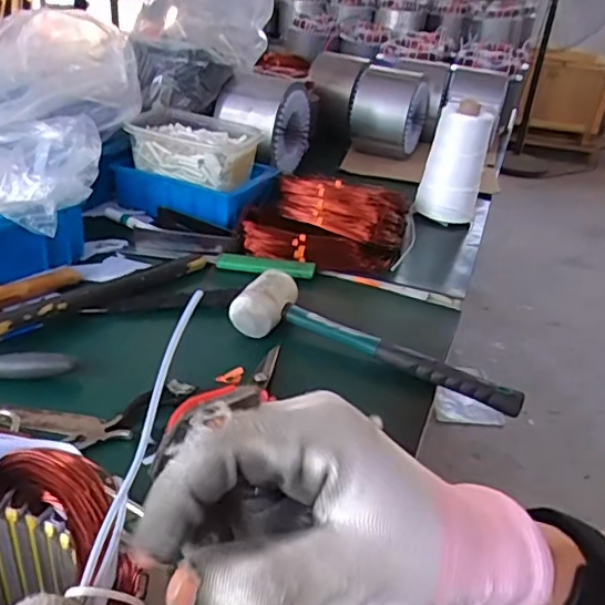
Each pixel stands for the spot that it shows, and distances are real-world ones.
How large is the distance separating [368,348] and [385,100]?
0.64 meters

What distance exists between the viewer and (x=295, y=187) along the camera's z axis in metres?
0.81

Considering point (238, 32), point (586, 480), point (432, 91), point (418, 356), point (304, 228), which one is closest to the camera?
point (418, 356)

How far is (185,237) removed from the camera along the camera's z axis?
749mm

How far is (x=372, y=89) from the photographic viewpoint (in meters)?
1.08

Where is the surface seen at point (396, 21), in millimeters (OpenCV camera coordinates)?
(253, -759, 1682)

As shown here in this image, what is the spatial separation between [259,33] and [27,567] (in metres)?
0.81

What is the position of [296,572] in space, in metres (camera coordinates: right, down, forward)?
(-0.002, 0.080, 0.185)

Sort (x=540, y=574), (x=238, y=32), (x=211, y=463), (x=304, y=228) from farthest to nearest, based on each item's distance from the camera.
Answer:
(x=238, y=32) > (x=304, y=228) > (x=540, y=574) > (x=211, y=463)

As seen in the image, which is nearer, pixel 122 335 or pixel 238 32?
pixel 122 335

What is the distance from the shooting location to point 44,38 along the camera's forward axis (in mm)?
738

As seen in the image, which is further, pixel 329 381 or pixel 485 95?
pixel 485 95

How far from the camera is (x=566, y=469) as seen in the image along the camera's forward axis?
1.54 m

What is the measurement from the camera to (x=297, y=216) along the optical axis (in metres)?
0.77

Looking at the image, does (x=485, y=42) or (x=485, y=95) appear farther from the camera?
(x=485, y=42)

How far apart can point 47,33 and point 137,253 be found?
0.28 m

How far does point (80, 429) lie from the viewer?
49.3cm

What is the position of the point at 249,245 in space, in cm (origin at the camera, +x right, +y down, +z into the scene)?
(-6.3, -6.8, 74.7)

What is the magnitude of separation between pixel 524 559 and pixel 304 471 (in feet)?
0.32

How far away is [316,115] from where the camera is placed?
1.03 metres

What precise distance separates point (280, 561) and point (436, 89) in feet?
3.85

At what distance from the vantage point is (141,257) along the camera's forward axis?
744mm

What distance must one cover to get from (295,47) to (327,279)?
3.393 ft
